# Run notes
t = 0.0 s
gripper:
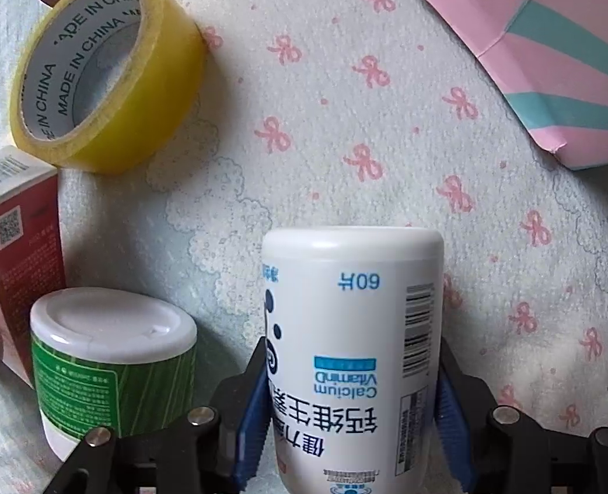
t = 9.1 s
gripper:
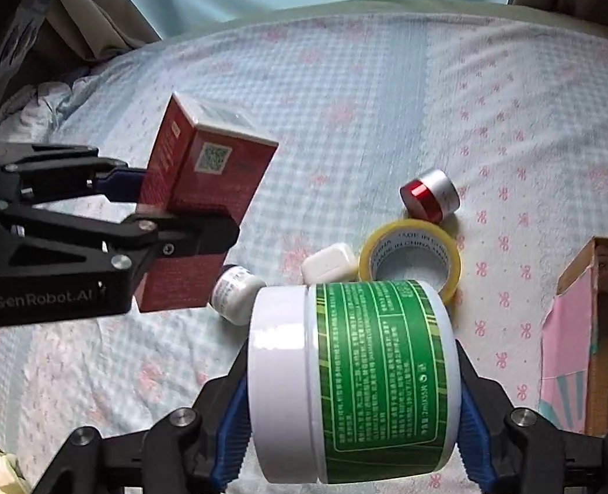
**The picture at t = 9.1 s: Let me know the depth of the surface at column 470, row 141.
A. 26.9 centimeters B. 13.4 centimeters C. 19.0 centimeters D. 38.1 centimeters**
D

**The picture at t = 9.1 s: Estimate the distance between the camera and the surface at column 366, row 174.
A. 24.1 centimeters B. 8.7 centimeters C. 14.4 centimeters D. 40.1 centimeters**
D

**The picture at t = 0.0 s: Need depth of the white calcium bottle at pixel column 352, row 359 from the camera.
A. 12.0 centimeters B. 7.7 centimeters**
B

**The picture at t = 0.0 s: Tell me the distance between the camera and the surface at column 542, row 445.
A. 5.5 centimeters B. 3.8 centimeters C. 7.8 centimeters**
A

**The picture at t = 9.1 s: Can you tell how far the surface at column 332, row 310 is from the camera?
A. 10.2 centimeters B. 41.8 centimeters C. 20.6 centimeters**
A

